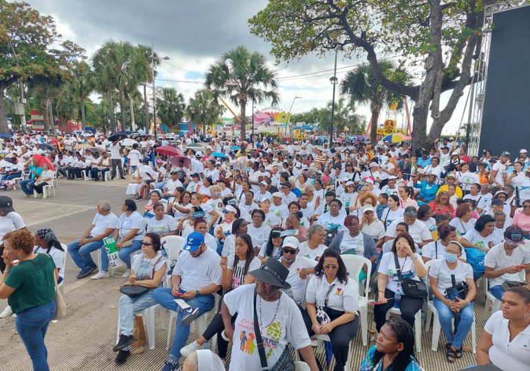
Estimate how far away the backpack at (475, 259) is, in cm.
444.5
